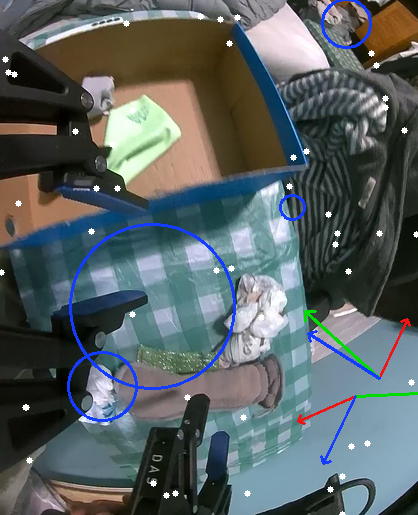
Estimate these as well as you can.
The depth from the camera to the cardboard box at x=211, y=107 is 26.1 cm.
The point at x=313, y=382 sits 58.8 cm from the camera.
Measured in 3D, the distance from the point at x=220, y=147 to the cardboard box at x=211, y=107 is 6.7 cm.
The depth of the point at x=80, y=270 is 23.2 cm.
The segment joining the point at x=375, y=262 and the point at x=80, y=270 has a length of 47.0 cm.
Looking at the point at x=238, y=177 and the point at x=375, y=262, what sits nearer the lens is the point at x=238, y=177.
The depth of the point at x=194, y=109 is 25.6 cm.
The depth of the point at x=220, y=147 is 26.7 cm.
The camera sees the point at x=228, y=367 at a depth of 25.3 cm.
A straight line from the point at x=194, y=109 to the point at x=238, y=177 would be 17.9 cm long.
